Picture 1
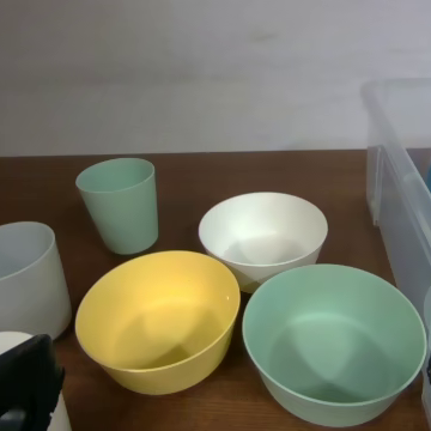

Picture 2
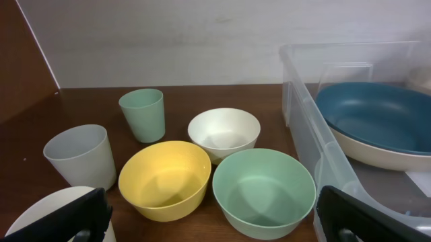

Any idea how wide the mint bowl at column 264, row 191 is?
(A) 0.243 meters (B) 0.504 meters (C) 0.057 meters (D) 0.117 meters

D

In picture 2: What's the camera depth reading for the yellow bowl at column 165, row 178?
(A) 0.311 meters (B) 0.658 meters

A

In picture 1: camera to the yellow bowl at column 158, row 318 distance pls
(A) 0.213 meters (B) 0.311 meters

B

